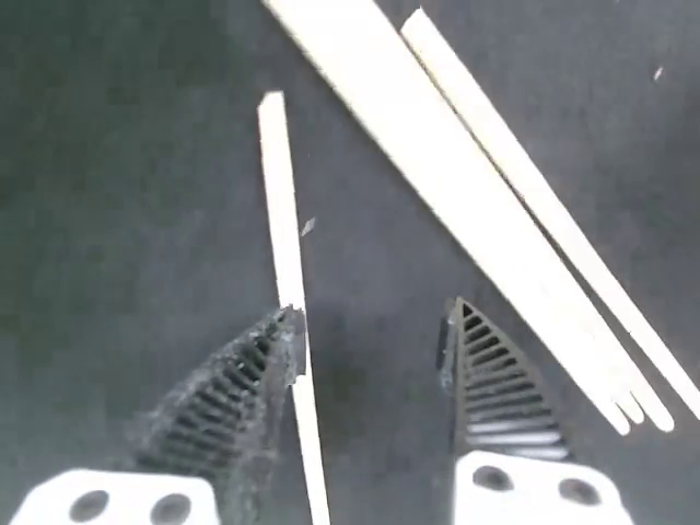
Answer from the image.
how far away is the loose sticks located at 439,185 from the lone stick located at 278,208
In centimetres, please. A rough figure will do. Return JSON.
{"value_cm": 5}

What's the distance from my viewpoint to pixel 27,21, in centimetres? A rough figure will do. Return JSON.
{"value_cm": 12}

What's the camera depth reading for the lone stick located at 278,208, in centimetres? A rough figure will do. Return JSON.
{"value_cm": 14}

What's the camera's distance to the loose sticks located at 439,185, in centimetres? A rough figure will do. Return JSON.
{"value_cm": 14}

